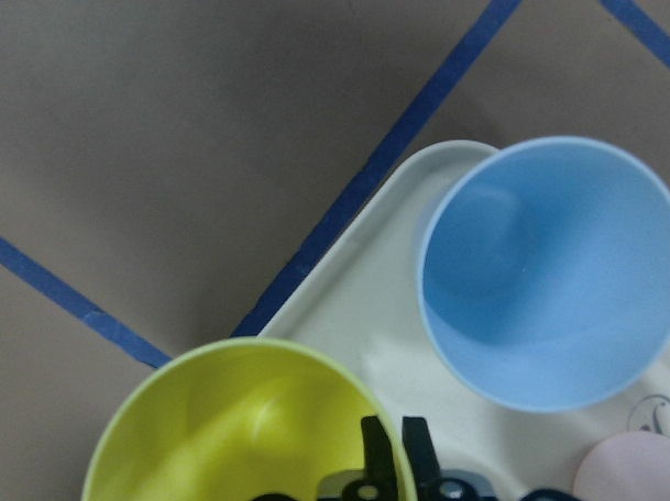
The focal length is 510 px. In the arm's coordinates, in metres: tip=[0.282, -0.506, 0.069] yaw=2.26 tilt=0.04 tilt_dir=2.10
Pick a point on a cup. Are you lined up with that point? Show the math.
Cup: pixel (553, 279)
Going straight down, the gripper lands at: (378, 379)
Offset right in the picture ~ 0.064 m
Offset up in the picture ~ 0.047 m
Picture right, in the arm's axes = (cos(yaw), sin(yaw)) = (cos(2.26), sin(2.26)) = (-0.636, 0.772)
Picture up, in the arm's axes = (-sin(yaw), cos(yaw)) = (-0.772, -0.636)
Move = offset right * picture right + offset up * picture up = 0.064 * (-0.636, 0.772) + 0.047 * (-0.772, -0.636) = (-0.077, 0.020) m
New position = tip + move = (0.282, -0.506) + (-0.077, 0.020) = (0.205, -0.486) m
Length of the move = sqrt((-0.077)**2 + 0.020**2) = 0.080 m
Lined up (within 0.02 m)? 0.080 >= 0.02, so no
